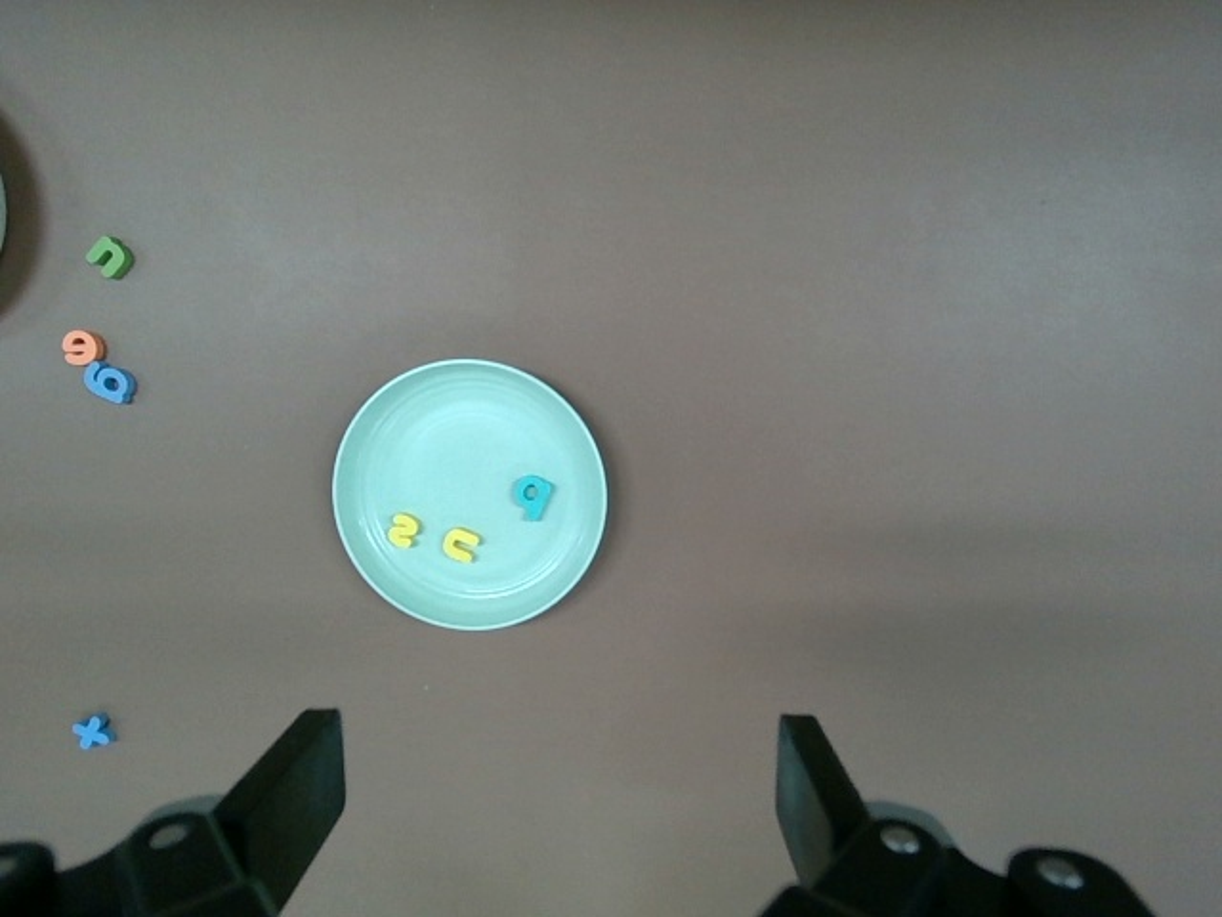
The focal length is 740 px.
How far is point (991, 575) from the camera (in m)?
0.554
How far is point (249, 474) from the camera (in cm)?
55.9
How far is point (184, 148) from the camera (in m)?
0.529
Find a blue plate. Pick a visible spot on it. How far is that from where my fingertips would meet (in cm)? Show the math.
Where the fingertips would meet: at (567, 730), depth ≈ 16.4 cm
Blue plate: at (440, 449), depth ≈ 54.6 cm
Forward = object depth - fingertip depth = 54.6 - 16.4 = 38.2 cm
Right of the fingertips ≈ -11.9 cm
Down from the fingertips ≈ -6.8 cm
Straight-line distance = √(forward² + right² + down²) = √(38.2² + (-11.9)² + (-6.8)²) = 40.6 cm
